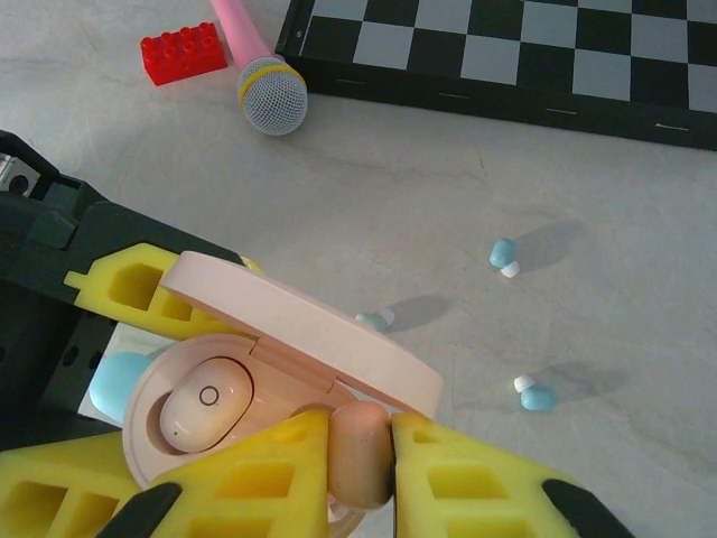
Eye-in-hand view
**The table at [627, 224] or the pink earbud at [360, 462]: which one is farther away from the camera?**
the table

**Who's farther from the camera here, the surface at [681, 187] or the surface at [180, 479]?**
the surface at [681, 187]

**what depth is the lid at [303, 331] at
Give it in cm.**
about 7.1 centimeters

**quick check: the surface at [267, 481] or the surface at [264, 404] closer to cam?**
the surface at [267, 481]

